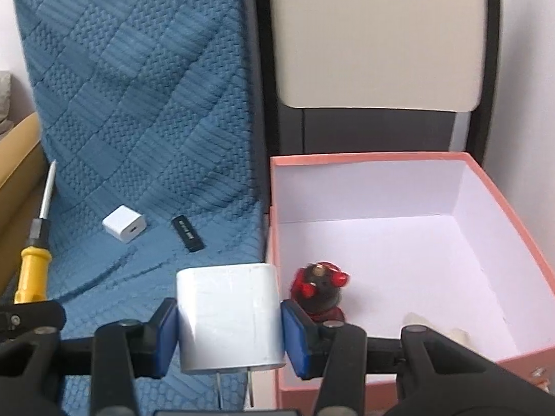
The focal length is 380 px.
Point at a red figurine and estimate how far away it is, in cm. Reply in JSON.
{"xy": [316, 286], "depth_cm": 36.1}
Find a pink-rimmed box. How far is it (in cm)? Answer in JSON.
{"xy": [430, 240], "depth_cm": 49.9}
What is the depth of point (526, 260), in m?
0.346
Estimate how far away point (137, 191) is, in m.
0.571
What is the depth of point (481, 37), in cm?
39.4
